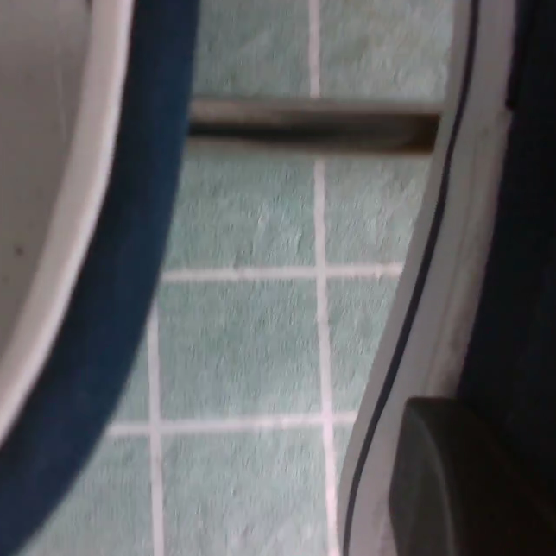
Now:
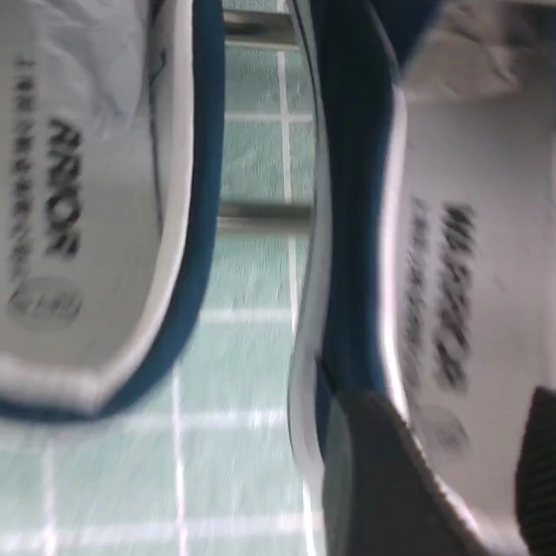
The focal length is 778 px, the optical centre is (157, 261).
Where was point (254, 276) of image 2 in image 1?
[265, 219]
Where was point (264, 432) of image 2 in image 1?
[276, 442]
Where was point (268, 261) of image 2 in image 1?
[285, 196]
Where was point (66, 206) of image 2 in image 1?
out of view
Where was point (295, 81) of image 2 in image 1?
out of view
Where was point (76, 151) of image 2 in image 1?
out of view
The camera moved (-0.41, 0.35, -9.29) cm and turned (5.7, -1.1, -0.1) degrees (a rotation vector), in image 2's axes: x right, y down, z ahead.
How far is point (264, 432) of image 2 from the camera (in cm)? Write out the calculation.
Same point in image 1: (276, 442)
Lens distortion: small
Corrected for the turn = (276, 442) rotated by (-5.7, 1.1, 0.1) degrees = (295, 527)
Disparity in y = 527 - 432 = 95 px
Pixels from centre = 527 - 261 = 266 px
Depth = (focal length * move down - pixels from centre * move ahead) / disparity = (778 * 0.35 - 266 * (-9.29)) / 95 = (272.3 - (-2471.14)) / 95 = 2743.44 / 95 = 28.9 cm
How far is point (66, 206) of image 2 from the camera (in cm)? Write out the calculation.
Same point in image 1: out of view, so can't triangulate
Depth ~ 19.4 cm
